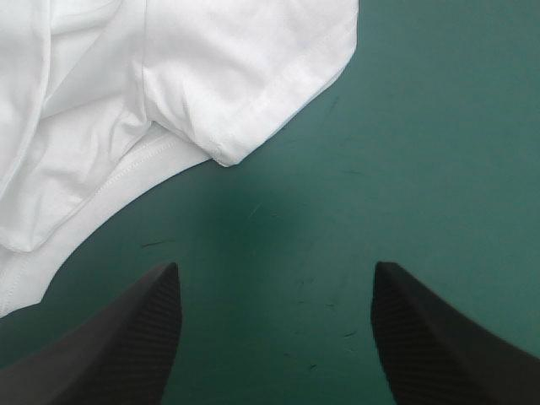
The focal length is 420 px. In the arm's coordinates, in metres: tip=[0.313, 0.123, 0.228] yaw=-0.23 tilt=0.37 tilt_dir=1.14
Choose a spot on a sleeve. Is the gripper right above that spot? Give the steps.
Sleeve: pixel (244, 109)
Spot straight below the gripper: (252, 233)
Offset right in the image ≈ -0.007 m
Offset up in the image ≈ 0.077 m
Image right, in the arm's axes = (cos(yaw), sin(yaw)) = (cos(-0.23), sin(-0.23)) = (0.974, -0.228)
Image up, in the arm's axes = (-sin(yaw), cos(yaw)) = (0.228, 0.974)
Move = offset right × image right + offset up × image up = -0.007 × (0.974, -0.228) + 0.077 × (0.228, 0.974) = (0.011, 0.077) m
Goal = tip + move = (0.313, 0.123) + (0.011, 0.077) = (0.324, 0.200) m
Distance to move = √(0.011² + 0.077²) = 0.078 m
Lined up (within 0.02 m)? 0.078 ≥ 0.02, so no
